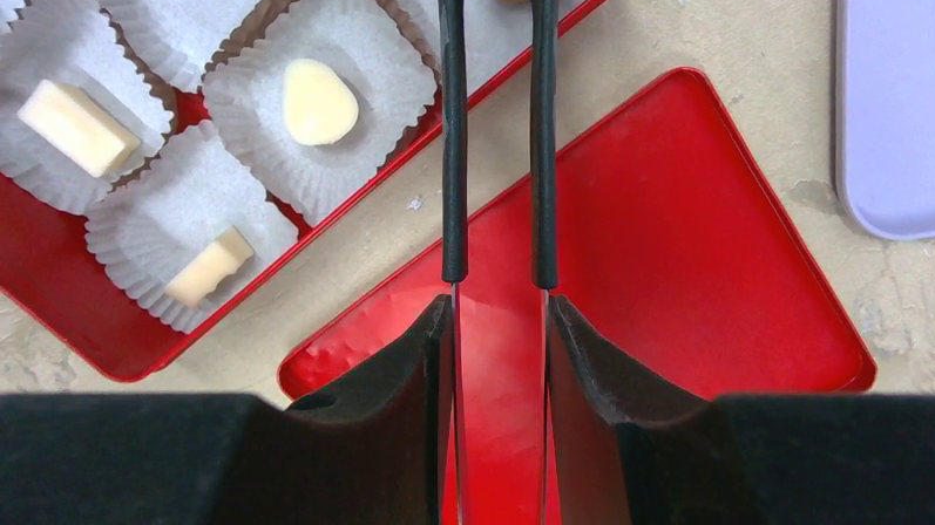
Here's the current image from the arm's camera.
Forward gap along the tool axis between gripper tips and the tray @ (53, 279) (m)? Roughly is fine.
0.03 m

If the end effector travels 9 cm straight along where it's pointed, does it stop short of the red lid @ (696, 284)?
No

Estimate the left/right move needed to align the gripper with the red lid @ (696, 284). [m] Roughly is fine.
0.10 m to the right

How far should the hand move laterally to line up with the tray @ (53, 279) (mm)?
174 mm to the left

